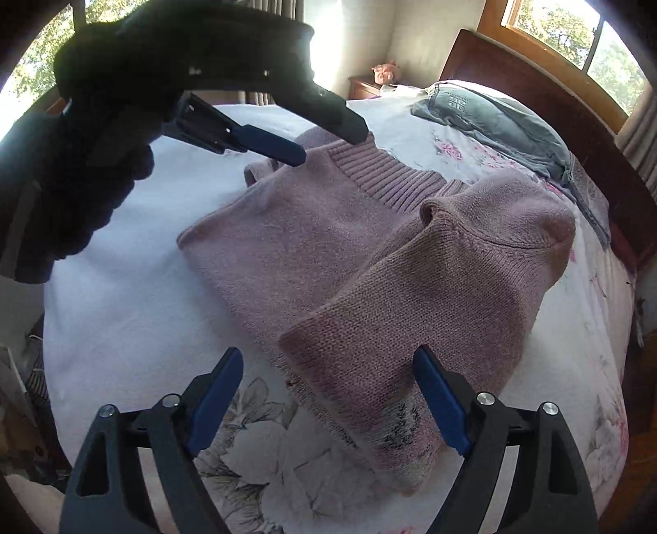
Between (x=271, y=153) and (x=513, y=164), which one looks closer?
(x=271, y=153)

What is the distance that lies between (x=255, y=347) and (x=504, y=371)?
0.18m

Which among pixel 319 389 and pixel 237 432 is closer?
pixel 319 389

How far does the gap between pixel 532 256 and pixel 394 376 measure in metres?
0.14

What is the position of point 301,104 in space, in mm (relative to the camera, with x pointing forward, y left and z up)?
(95, 12, 81)

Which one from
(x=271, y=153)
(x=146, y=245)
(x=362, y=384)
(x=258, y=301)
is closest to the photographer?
(x=362, y=384)

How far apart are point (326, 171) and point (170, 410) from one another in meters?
0.25

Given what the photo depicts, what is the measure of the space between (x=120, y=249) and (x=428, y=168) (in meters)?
0.69

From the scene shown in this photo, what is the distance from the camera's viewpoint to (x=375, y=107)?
2.499ft

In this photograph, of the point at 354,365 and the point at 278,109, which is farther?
the point at 278,109

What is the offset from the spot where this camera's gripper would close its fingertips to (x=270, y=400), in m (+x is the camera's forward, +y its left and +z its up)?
(0.033, 0.042, -0.049)

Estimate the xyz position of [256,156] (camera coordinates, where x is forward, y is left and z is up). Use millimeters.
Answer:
(368, 118, 203)

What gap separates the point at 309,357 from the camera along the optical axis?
11.2 centimetres

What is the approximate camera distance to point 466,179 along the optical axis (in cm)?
64.0

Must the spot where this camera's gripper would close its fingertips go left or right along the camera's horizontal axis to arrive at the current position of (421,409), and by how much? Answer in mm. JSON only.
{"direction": "right", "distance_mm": 46}

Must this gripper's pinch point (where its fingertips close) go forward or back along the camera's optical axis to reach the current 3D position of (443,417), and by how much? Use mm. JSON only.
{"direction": "back", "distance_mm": 52}

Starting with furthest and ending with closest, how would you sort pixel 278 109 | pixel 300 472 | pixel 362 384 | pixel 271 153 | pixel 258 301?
pixel 278 109 → pixel 258 301 → pixel 271 153 → pixel 300 472 → pixel 362 384

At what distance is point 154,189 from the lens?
0.29 meters

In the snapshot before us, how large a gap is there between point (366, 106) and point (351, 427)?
38.18 inches

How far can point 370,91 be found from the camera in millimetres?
1326

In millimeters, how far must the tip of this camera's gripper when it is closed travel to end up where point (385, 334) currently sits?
30

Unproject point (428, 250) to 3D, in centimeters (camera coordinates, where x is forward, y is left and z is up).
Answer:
(13.6, -5.7, 1.7)

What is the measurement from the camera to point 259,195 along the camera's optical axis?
0.750ft

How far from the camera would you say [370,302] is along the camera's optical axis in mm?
124

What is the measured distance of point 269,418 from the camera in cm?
15.5

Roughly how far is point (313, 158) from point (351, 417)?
0.24m

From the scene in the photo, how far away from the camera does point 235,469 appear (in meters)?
0.13
